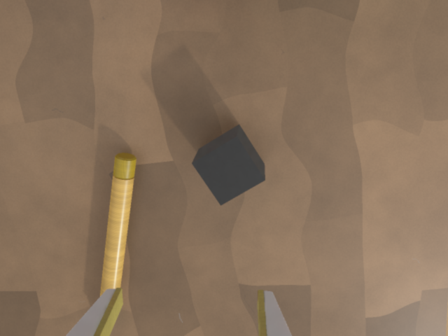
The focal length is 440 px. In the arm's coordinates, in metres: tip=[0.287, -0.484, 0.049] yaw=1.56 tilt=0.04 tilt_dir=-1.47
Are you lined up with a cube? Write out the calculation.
Cube: at (229, 165)
Going straight down, the gripper lands at: (226, 154)
Offset right in the image: about 0.002 m
Offset up in the image: about -0.006 m
Image right, in the arm's axes = (cos(yaw), sin(yaw)) = (cos(1.56), sin(1.56)) = (0.011, 1.000)
Image up, in the arm's axes = (-sin(yaw), cos(yaw)) = (-1.000, 0.011)
Move = offset right * image right + offset up * image up = 0.002 * (0.011, 1.000) + (-0.006) * (-1.000, 0.011) = (0.006, 0.002) m
Target = tip + move = (0.287, -0.484) + (0.006, 0.002) = (0.293, -0.482) m
Length of the move = sqrt(0.006^2 + 0.002^2) = 0.006 m
Lined up (within 0.02 m)? 0.006 < 0.02, so yes
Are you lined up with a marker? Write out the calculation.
Marker: at (118, 220)
Going straight down, the gripper lands at: (226, 154)
Offset right in the image: about -0.069 m
Offset up in the image: about -0.051 m
Image right, in the arm's axes = (cos(yaw), sin(yaw)) = (cos(1.56), sin(1.56)) = (0.011, 1.000)
Image up, in the arm's axes = (-sin(yaw), cos(yaw)) = (-1.000, 0.011)
Move = offset right * image right + offset up * image up = -0.069 * (0.011, 1.000) + (-0.051) * (-1.000, 0.011) = (0.050, -0.070) m
Target = tip + move = (0.287, -0.484) + (0.050, -0.070) = (0.337, -0.554) m
Length of the move = sqrt(0.050^2 + (-0.070)^2) = 0.086 m
Lined up (within 0.02 m)? 0.086 >= 0.02, so no
